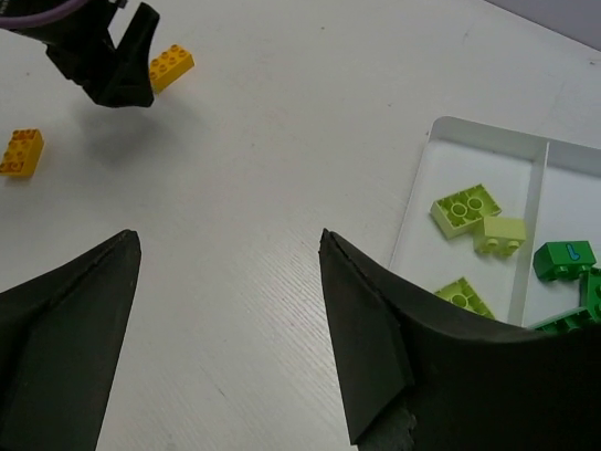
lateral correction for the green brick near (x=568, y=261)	0.259 m right
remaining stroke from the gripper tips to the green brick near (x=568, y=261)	0.092 m
